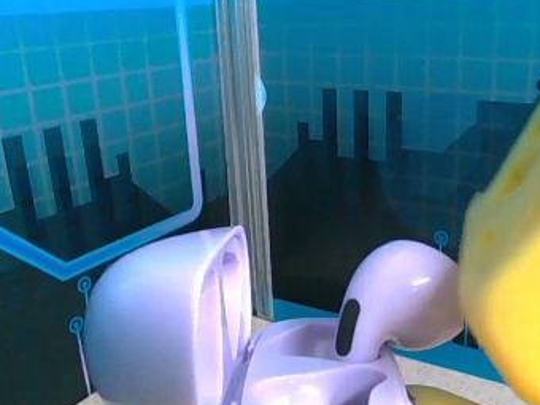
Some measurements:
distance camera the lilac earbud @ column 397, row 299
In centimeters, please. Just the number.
8.0

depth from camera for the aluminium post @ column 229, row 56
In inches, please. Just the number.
30.7

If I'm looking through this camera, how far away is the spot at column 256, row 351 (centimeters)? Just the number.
8.1

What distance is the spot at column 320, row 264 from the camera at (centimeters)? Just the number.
84.0

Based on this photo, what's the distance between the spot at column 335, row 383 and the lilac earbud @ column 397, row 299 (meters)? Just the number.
0.014

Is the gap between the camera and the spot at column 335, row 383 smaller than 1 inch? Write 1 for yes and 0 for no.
0

